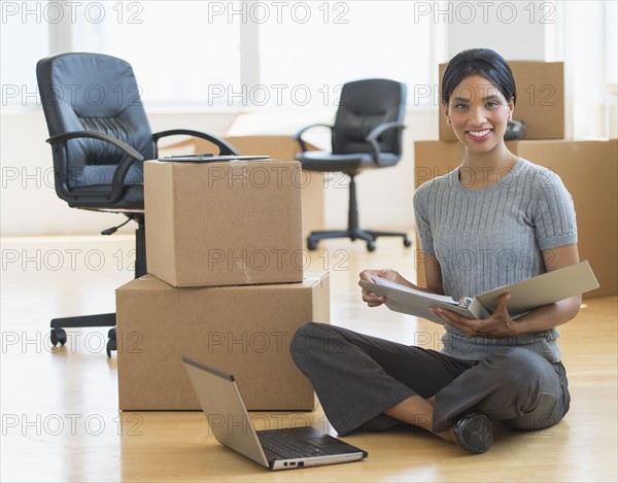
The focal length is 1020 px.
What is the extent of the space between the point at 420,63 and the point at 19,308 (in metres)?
3.73

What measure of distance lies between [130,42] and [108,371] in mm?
4084

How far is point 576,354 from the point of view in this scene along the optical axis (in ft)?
10.1

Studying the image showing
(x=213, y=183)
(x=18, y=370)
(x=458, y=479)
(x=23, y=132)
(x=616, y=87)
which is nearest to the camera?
(x=458, y=479)

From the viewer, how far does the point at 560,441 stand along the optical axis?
7.24 feet

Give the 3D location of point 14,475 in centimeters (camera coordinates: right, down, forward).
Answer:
(-59, 47, 204)

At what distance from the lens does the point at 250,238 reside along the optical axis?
2.46 metres

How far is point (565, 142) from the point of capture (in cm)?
404

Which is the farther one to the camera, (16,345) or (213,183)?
(16,345)

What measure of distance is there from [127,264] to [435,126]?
2477 mm

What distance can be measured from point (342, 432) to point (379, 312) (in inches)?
62.5

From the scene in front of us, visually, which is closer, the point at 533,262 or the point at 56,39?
the point at 533,262

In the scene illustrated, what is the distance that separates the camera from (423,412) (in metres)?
2.18

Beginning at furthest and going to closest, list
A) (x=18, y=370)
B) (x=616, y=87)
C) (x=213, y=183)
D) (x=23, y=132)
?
(x=23, y=132) > (x=616, y=87) > (x=18, y=370) > (x=213, y=183)

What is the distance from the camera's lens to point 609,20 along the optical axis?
18.7ft

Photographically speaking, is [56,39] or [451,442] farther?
[56,39]

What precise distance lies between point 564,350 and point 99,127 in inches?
69.2

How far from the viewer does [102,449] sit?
7.26 feet

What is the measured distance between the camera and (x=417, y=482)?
195 cm

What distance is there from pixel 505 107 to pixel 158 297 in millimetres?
945

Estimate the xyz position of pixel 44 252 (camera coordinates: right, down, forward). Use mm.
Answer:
(-1505, 65, 5824)

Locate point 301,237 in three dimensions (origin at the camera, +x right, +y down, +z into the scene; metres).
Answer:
(-0.02, -0.01, 2.49)

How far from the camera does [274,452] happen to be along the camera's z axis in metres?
2.09
